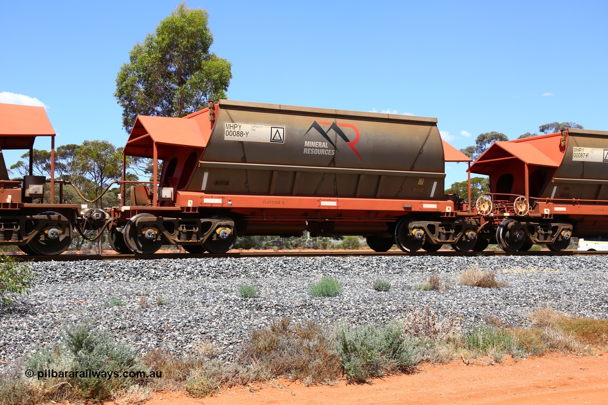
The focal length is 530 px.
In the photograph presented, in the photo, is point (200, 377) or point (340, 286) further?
point (340, 286)

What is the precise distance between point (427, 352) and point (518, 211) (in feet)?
36.4

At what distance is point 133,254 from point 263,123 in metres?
4.49

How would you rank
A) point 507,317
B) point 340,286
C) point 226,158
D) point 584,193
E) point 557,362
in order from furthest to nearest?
point 584,193 > point 226,158 > point 340,286 > point 507,317 > point 557,362

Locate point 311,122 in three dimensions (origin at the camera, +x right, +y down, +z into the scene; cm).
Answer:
(19, -211, 1391)

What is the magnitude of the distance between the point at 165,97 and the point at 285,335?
20.2m

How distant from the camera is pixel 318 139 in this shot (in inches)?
547

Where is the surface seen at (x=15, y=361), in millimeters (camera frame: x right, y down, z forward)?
(-2924, 1610, 5371)

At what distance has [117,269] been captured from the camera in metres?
10.3

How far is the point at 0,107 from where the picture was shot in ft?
38.8

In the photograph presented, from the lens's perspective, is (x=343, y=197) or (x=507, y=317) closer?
(x=507, y=317)

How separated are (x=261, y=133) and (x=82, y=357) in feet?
29.2

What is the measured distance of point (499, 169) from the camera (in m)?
18.7

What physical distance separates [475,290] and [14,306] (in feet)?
24.0

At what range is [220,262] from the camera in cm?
1102

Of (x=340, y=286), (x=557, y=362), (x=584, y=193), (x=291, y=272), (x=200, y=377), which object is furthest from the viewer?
(x=584, y=193)

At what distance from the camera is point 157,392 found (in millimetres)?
5172

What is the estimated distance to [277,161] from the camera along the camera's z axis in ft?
44.6

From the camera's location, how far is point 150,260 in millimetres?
10984

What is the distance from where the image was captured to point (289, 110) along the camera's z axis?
45.1ft

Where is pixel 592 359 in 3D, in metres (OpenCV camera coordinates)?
(3.62, 1.97, 6.64)

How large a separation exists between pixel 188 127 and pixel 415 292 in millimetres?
7302

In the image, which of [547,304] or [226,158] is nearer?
[547,304]
